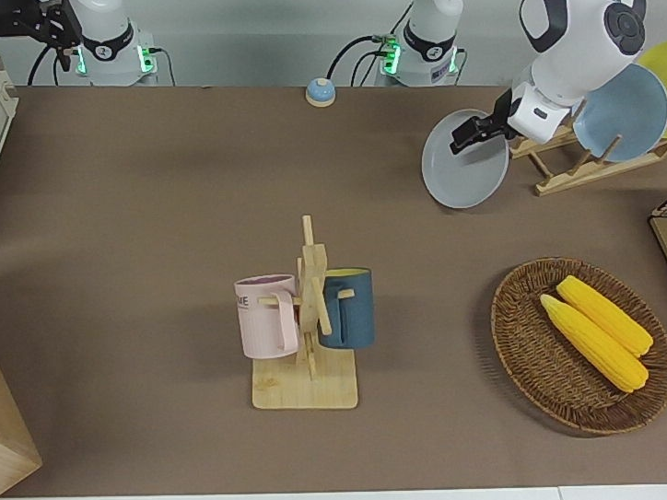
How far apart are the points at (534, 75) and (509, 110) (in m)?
0.08
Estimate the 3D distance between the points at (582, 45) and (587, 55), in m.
0.01
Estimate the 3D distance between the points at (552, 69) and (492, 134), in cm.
17.0
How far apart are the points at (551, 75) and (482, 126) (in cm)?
14.7
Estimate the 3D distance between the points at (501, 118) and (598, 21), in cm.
21.3
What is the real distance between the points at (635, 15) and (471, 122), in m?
0.27
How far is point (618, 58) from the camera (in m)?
0.73
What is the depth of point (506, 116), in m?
0.90
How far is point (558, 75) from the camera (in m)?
0.79
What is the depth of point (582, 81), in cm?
77.1
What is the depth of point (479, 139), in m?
0.96
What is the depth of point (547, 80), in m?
0.81
